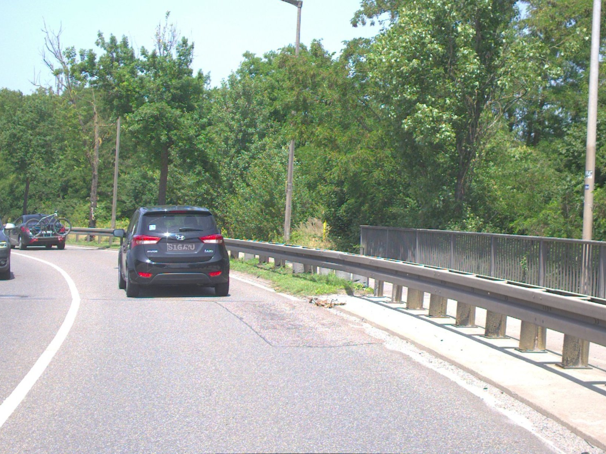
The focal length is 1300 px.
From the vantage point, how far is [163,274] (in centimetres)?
2134

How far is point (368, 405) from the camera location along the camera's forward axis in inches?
387

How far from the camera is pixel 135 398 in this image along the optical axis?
33.4ft

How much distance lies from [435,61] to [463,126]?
57.5 inches

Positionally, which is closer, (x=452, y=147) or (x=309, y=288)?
(x=309, y=288)

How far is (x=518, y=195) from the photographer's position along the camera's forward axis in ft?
113

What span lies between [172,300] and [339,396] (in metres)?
11.1

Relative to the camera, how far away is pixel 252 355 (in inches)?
513

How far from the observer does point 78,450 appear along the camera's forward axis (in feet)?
26.2

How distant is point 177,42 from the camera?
47784 mm

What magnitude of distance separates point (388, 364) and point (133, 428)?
4.04m

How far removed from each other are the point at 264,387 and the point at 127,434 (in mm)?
2337

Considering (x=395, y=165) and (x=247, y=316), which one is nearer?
(x=247, y=316)

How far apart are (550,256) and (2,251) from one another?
13.0m

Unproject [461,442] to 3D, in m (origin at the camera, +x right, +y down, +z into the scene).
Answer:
(1.04, 1.40, 8.49)

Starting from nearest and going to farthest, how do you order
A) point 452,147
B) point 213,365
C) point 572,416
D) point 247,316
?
point 572,416 < point 213,365 < point 247,316 < point 452,147

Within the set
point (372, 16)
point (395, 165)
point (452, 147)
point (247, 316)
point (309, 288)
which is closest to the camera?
point (247, 316)

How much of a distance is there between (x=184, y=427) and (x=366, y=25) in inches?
1102

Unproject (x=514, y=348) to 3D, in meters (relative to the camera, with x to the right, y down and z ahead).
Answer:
(2.13, 1.21, 13.07)

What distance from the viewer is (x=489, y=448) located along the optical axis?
8.07 meters

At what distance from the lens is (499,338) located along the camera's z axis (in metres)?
13.8

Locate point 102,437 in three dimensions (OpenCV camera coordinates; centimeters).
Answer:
(-134, 140, 864)

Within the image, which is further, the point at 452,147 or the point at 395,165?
the point at 395,165
